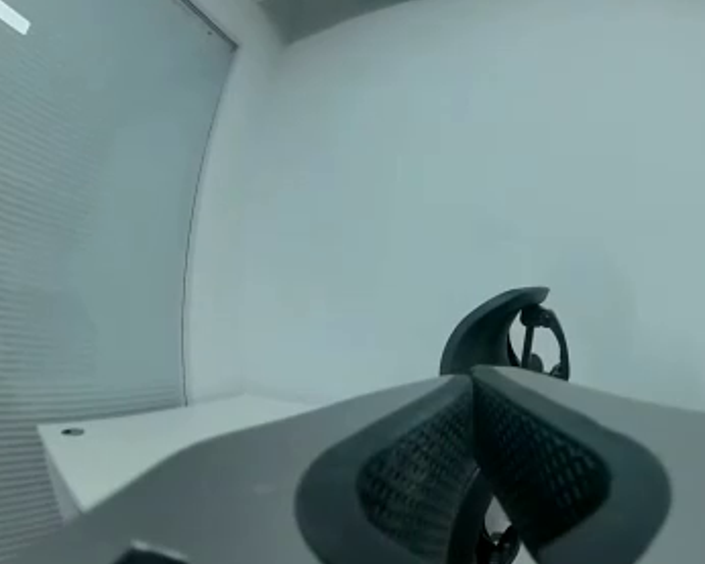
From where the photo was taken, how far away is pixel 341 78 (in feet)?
4.38

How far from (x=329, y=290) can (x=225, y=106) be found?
997 mm

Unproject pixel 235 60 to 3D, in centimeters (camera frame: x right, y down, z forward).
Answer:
(-67.1, -104.9, 135.8)

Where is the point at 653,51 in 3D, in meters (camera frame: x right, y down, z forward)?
(1.074, -0.864, 0.562)

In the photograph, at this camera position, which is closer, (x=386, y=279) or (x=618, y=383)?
(x=618, y=383)

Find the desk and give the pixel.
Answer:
[157, 434]

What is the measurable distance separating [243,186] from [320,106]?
529 millimetres

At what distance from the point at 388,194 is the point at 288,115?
0.79m

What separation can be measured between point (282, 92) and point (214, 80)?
0.38 m

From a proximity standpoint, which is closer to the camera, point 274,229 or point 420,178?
point 420,178

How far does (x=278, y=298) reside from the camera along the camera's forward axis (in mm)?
1354

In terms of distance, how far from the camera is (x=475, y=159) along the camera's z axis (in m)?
0.95

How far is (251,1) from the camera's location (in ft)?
4.44

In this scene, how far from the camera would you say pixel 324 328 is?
1.22m

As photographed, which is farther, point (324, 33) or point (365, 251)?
point (324, 33)

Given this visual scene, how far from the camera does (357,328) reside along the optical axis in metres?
1.14

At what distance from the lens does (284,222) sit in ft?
4.54

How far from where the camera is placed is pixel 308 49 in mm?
1508
